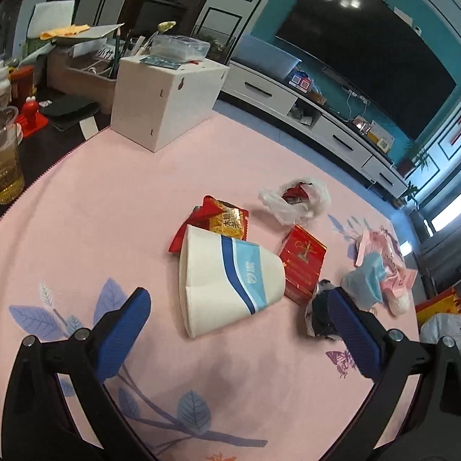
Estimate the white plastic bag at column 300, row 213's real width, not how big it looks in the image. 0.061 m
How far does the red snack wrapper at column 219, row 216 lie from the point of view of this shot? 0.217 m
which one closer to camera, the white box at column 158, row 103 or the white plastic bag at column 300, row 213? the white box
I want the one farther from the camera, the red carton at column 302, row 253 or the crushed white paper cup at column 229, row 279. the red carton
camera to the blue face mask at column 361, row 284 distance pls 0.245 m
